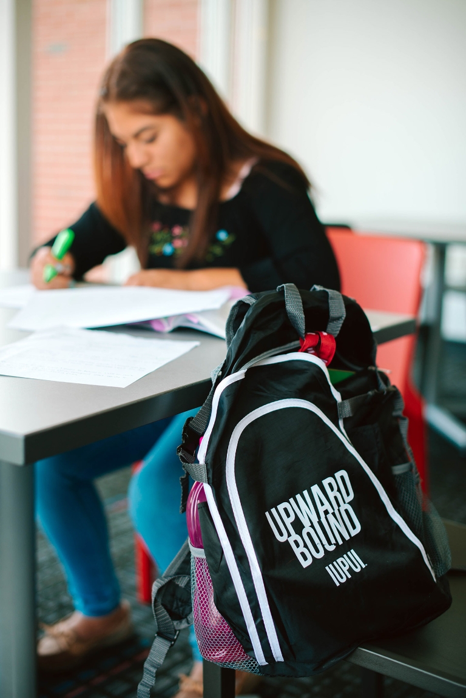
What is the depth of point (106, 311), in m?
0.92
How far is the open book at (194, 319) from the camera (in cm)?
86.2
